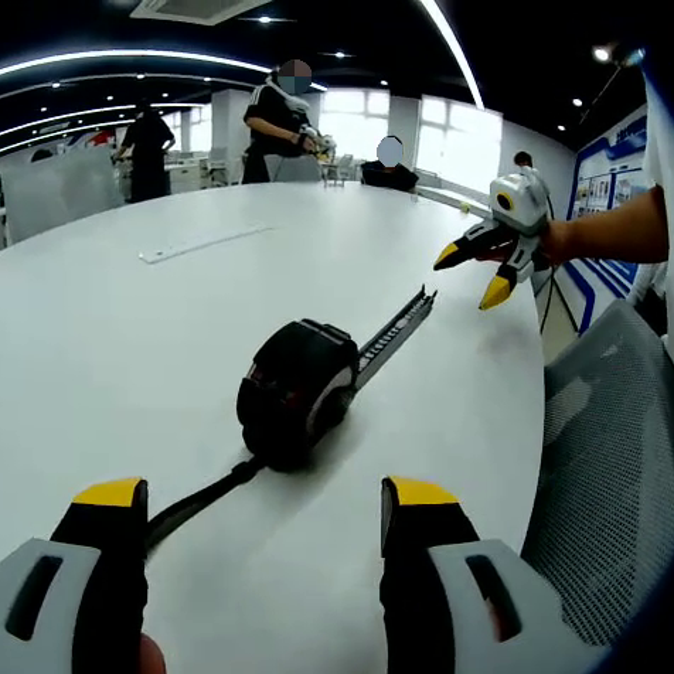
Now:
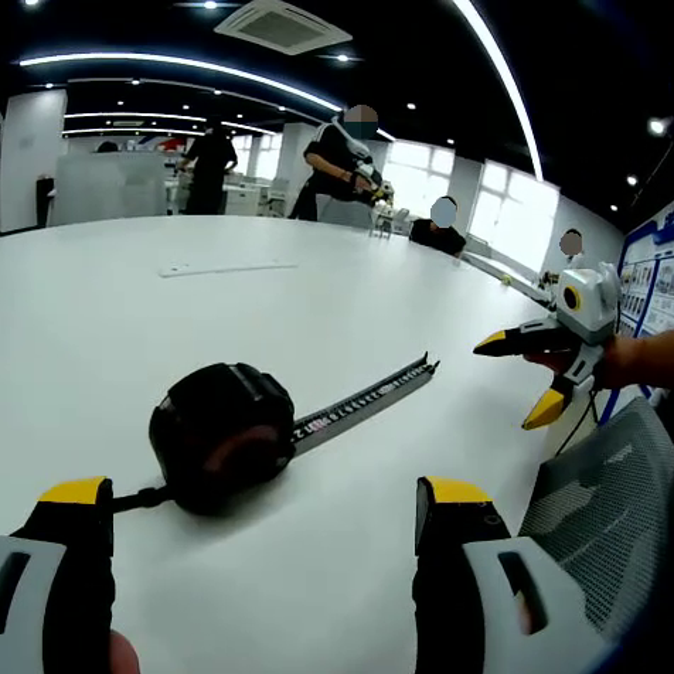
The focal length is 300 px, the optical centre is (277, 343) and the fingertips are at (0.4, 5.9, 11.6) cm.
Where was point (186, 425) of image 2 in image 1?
[282, 387]
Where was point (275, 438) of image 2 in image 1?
[349, 381]
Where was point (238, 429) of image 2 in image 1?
[330, 377]
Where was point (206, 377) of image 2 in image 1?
[288, 337]
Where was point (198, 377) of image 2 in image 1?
[281, 338]
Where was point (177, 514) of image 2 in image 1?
[272, 481]
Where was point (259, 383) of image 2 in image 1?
[331, 331]
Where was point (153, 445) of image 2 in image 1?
[239, 418]
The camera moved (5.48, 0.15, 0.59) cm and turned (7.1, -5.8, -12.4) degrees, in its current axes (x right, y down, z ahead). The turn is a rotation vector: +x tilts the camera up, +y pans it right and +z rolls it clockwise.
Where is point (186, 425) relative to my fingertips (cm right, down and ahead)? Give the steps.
In image 1: (282, 387)
Lens distortion: small
Without the rotation = (282, 387) rotated by (-7.1, 5.8, 12.4) degrees = (299, 429)
Disparity in x = 299 - 186 = 113 px
Pixels from centre = 299 - 277 = 22 px
Depth = (focal length * move right - pixels from centre * move ahead) / disparity = (300 * 5.48 - 22 * 0.59) / 113 = (1644 - 12.98) / 113 = 1631.02 / 113 = 14.4 cm
Right of the camera: about -4.7 cm
Down from the camera: about 4.2 cm
Offset = (right, down, depth) - fingertips = (-4.7, 4.2, 14.4) - (0.4, 5.9, 11.6) = (-5.1, -1.7, 2.8) cm
If I closed now, would that point be between the fingertips? no
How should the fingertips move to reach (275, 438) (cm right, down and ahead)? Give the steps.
In image 1: (349, 381)
Lens distortion: small
Without the rotation = (349, 381) rotated by (-7.1, 5.8, 12.4) degrees = (370, 440)
Disparity in x = 370 - 275 = 95 px
Pixels from centre = 370 - 277 = 93 px
Depth = (focal length * move right - pixels from centre * move ahead) / disparity = (300 * 5.48 - 93 * 0.59) / 95 = (1644 - 54.87) / 95 = 1589.13 / 95 = 16.7 cm
Right of the camera: about -0.1 cm
Down from the camera: about 5.5 cm
Offset = (right, down, depth) - fingertips = (-0.1, 5.5, 16.7) - (0.4, 5.9, 11.6) = (-0.5, -0.4, 5.1) cm
If I closed now, would that point be between the fingertips? no
